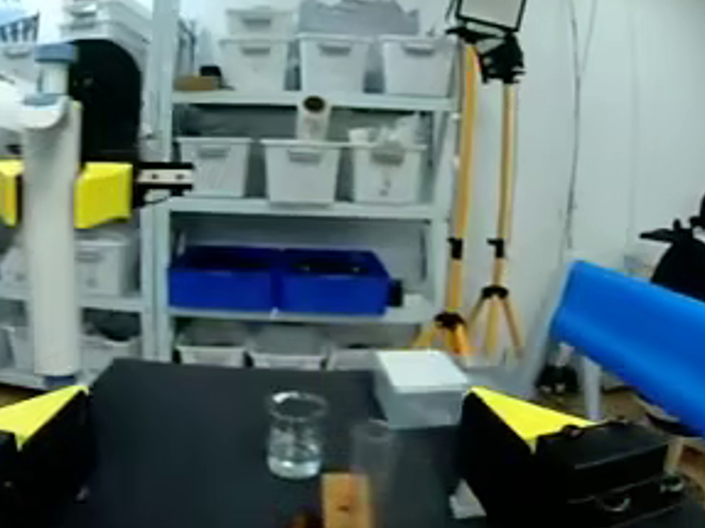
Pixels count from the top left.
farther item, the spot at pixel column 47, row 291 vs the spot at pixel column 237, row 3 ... the spot at pixel column 237, row 3
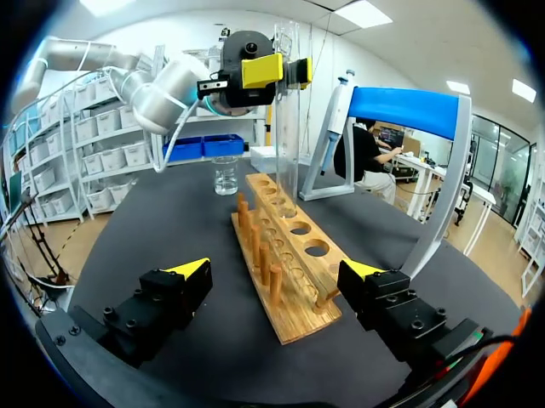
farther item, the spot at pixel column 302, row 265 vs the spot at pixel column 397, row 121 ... the spot at pixel column 397, row 121
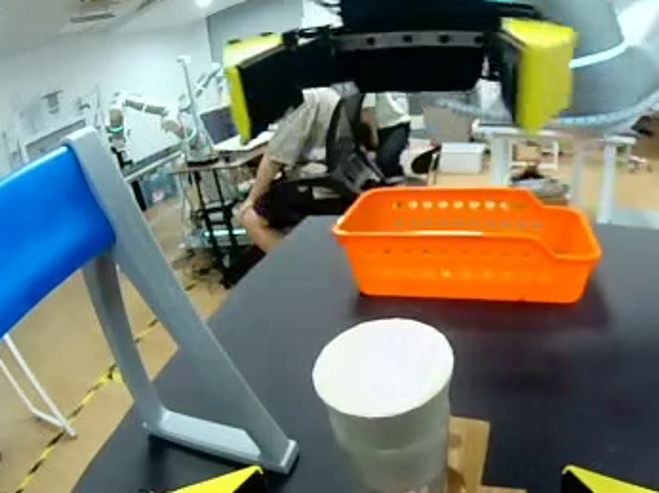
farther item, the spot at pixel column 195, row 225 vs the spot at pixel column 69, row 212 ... the spot at pixel column 195, row 225
